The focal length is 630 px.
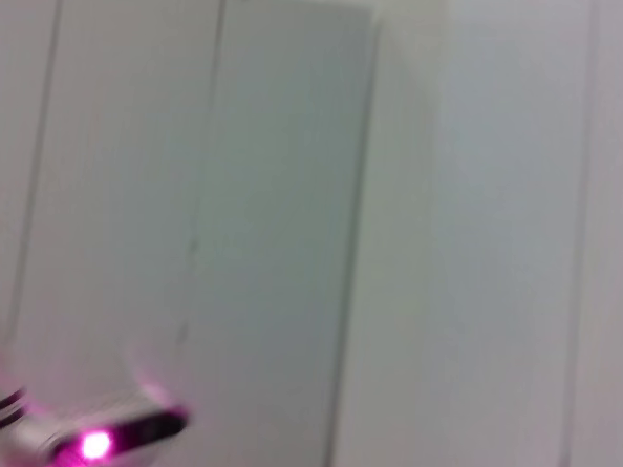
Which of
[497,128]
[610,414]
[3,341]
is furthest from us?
[3,341]

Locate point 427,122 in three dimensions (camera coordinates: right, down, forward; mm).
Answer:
(200, -192, 1097)

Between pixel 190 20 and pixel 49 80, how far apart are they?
31.1 centimetres

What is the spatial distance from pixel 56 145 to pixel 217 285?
430 millimetres

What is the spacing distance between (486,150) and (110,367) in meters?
0.848

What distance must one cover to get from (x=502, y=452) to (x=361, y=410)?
48.0 centimetres

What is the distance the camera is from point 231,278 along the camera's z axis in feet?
4.384

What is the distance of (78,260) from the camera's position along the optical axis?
128.3cm

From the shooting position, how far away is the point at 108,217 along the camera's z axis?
51.06 inches

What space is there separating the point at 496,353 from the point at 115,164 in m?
0.853

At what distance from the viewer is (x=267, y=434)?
4.358ft

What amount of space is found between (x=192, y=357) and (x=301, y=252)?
0.315 metres

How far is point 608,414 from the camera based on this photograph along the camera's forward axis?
2.059 feet

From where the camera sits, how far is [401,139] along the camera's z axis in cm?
119.9

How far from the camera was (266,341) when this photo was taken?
4.406ft

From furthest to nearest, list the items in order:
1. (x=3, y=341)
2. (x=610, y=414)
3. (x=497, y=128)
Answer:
1. (x=3, y=341)
2. (x=497, y=128)
3. (x=610, y=414)

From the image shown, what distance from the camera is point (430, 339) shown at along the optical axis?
39.54 inches

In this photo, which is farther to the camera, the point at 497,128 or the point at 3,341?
the point at 3,341

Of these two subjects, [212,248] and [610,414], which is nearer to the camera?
[610,414]

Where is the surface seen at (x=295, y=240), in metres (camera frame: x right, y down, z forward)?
(-0.035, 0.016, 1.369)

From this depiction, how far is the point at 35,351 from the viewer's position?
1.260m

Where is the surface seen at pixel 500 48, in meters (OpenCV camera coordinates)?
(0.263, -0.256, 0.887)
